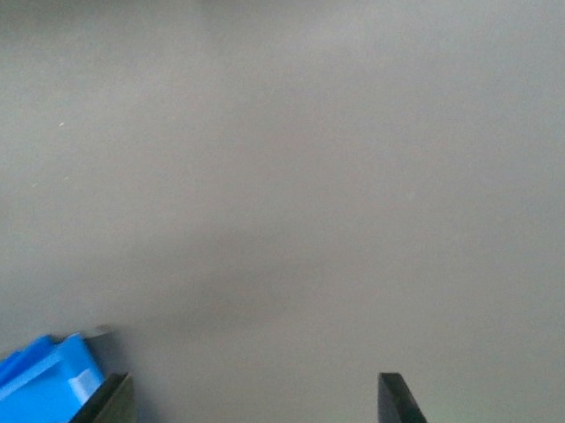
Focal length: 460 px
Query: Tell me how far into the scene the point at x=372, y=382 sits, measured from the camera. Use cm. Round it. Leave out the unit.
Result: 68
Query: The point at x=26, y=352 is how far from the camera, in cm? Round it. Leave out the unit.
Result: 64
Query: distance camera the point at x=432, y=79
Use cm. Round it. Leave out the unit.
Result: 56
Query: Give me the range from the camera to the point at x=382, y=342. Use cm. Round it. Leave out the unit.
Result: 66
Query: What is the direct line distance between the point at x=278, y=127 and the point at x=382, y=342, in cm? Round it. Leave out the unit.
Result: 34
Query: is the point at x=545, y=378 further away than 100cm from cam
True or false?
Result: False.
